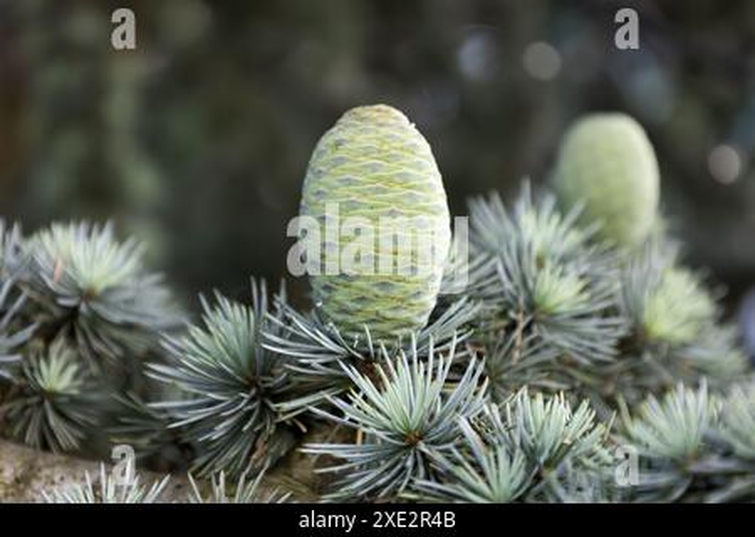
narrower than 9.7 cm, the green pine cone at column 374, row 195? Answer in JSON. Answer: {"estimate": true}
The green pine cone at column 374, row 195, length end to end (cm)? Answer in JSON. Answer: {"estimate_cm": 7.3}
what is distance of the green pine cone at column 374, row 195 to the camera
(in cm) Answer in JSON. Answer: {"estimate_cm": 44.7}
